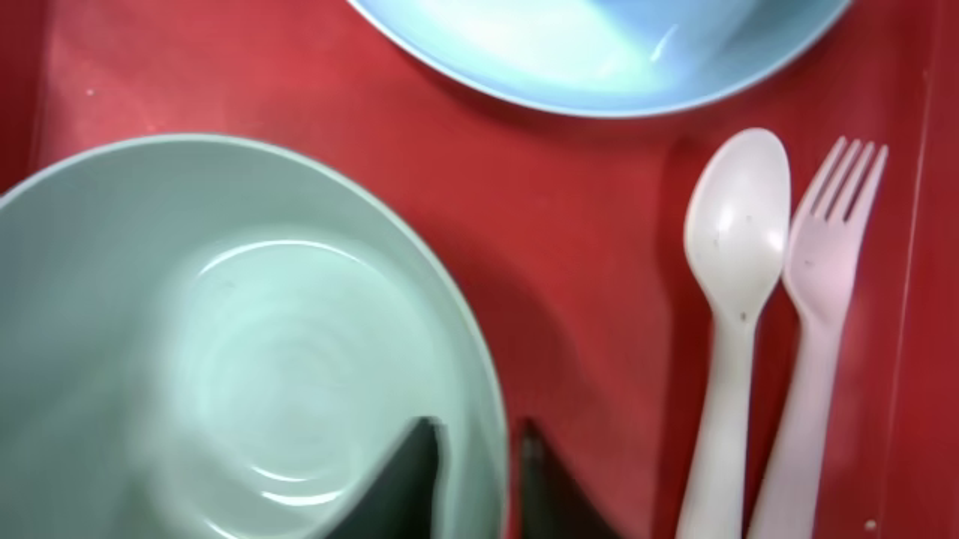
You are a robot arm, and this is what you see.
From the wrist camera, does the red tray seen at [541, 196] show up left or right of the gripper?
right
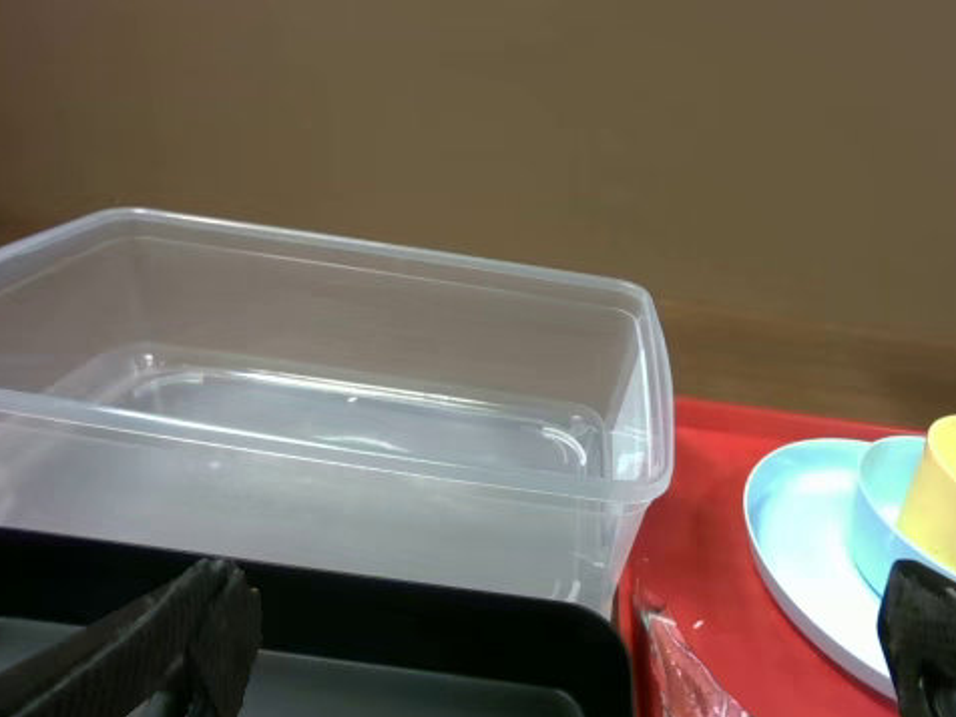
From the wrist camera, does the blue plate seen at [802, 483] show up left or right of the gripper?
right
